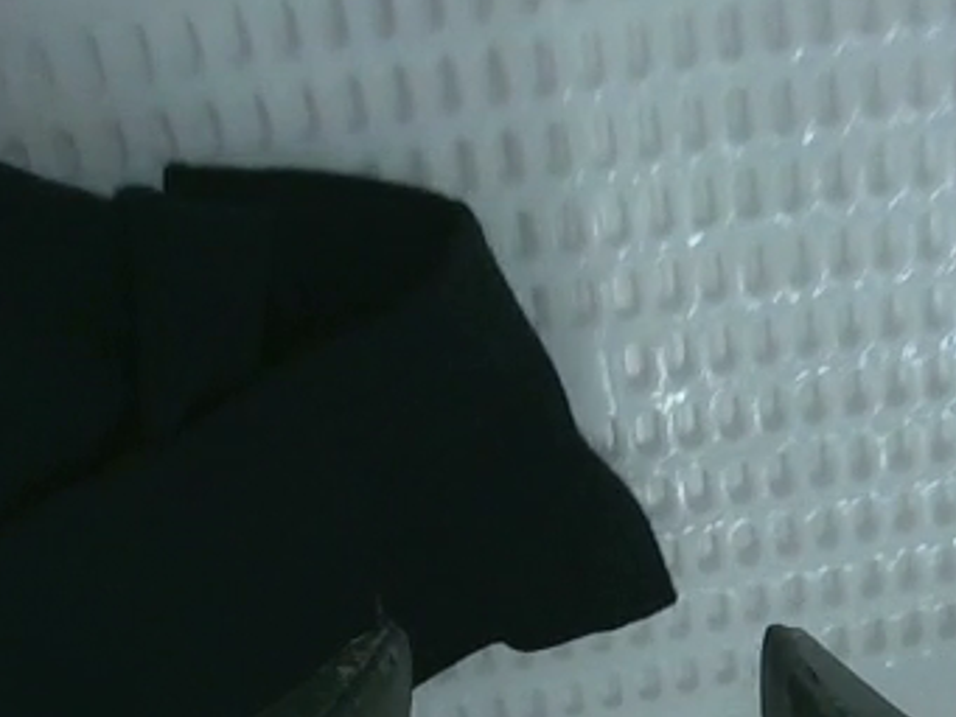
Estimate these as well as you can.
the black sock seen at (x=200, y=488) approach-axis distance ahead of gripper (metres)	0.07
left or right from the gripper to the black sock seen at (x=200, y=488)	left
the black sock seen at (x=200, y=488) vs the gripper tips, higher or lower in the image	higher
